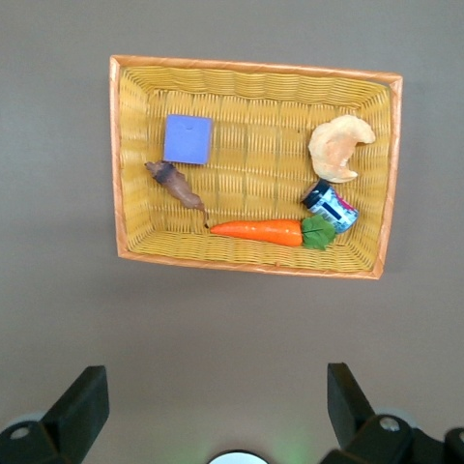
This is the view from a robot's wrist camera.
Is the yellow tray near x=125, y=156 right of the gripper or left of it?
left

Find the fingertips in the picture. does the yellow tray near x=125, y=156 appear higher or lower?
higher

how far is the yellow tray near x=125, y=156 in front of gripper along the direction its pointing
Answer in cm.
38.5 cm

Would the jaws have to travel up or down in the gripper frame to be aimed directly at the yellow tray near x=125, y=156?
up

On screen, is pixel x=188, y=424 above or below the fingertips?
below

